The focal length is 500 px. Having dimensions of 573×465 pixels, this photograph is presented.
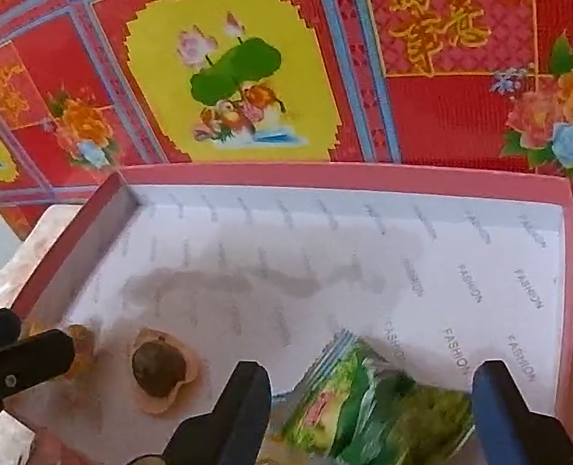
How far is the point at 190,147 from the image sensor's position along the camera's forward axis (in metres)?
0.29

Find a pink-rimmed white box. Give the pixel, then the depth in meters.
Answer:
[568,268], 0.171 meters

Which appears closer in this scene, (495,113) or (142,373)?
(495,113)

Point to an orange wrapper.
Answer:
[159,369]

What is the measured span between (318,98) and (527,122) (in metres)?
0.10

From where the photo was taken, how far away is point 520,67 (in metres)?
0.17

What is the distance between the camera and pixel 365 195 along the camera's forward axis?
25.4 centimetres

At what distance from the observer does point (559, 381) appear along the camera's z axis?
0.468ft

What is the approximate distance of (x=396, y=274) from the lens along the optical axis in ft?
0.74

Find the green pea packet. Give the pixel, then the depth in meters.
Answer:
(398, 422), 0.148 meters

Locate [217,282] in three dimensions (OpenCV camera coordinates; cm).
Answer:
(-3.7, 2.6, 26.2)

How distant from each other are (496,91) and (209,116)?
148 millimetres

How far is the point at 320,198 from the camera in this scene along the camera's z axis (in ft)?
0.88

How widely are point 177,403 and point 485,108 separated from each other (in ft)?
0.62

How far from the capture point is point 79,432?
8.77 inches

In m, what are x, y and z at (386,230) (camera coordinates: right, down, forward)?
(0.051, -0.001, 0.249)

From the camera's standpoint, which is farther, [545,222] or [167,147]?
[167,147]

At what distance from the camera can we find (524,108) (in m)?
0.18

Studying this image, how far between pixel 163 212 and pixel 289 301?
0.13m
